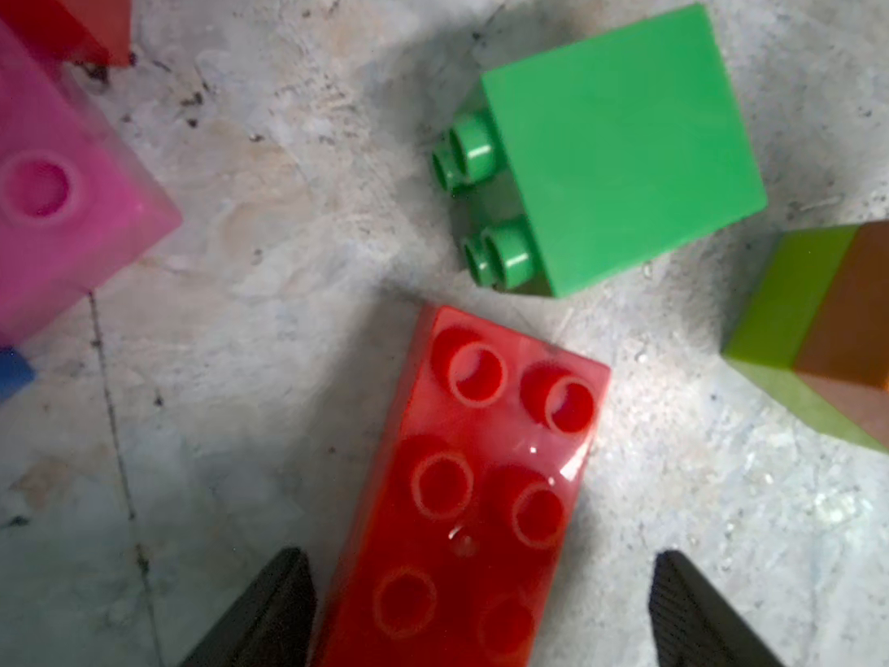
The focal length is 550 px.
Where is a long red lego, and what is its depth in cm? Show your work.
Position in the image: (478, 464)
Opposite edges: (358, 514), (552, 574)
Span in the image = √((552 − 358)² + (574 − 514)²) = 203 px
True span ≈ 3.2 cm
Depth = focal length × true span ÷ span in the image = 550 × 3.2 ÷ 203 = 8.7 cm
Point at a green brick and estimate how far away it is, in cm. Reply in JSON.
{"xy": [592, 159], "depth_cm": 7.9}
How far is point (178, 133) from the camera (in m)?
0.095
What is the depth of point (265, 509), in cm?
9.8
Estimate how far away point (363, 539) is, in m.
0.082
